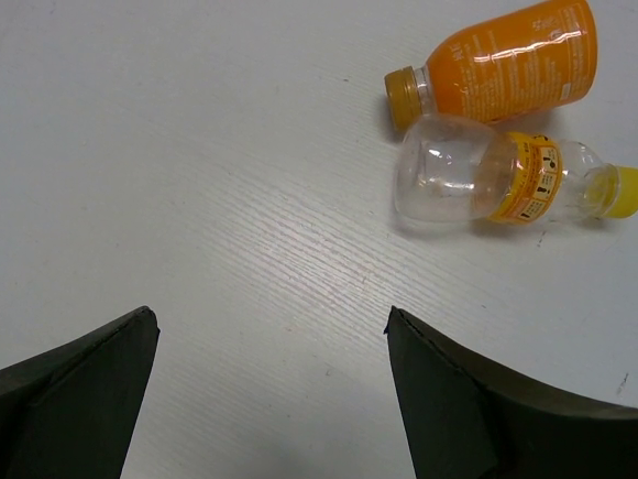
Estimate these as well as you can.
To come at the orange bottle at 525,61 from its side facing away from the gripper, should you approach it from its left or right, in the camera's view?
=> right
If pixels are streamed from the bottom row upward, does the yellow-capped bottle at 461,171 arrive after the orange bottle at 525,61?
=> no
